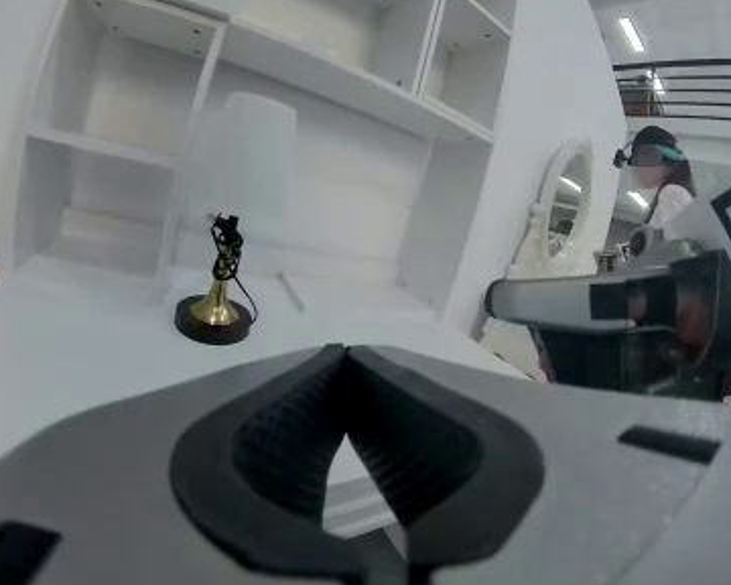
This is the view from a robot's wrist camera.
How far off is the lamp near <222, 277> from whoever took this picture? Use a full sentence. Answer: The estimated depth of the lamp near <222, 277> from the camera is 46.4 centimeters.
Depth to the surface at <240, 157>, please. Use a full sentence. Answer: Seen from the camera, the surface at <240, 157> lies at a depth of 37.5 centimeters.
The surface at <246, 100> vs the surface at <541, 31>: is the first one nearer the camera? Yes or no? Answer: Yes.
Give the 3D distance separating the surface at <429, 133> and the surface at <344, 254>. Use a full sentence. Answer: The distance of the surface at <429, 133> from the surface at <344, 254> is about 43.4 centimeters.
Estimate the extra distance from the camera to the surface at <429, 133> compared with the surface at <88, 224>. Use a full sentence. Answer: The additional distance from the camera to the surface at <429, 133>, beyond the surface at <88, 224>, is 23.9 centimeters.
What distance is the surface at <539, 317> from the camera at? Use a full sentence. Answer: The distance from the camera to the surface at <539, 317> comes out to 18.7 centimeters.
